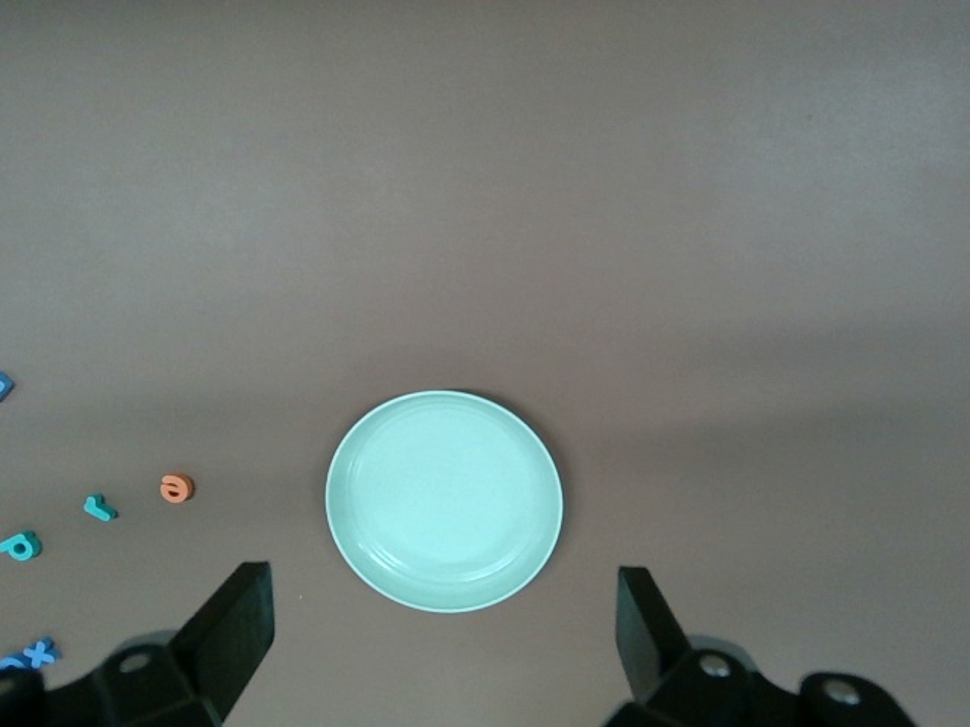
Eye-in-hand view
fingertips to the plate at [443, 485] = 35 cm.
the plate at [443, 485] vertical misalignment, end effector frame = Down: 8 cm.
